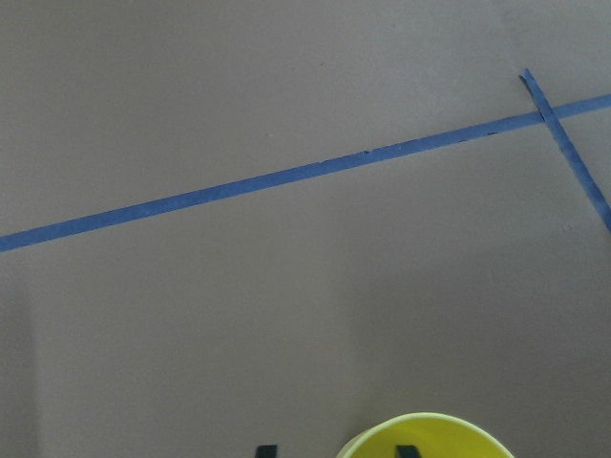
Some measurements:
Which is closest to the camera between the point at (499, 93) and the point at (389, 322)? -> The point at (389, 322).
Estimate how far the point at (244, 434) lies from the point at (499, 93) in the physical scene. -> 279 millimeters.
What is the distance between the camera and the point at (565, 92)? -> 321 millimeters.
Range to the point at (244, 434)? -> 230 millimeters.
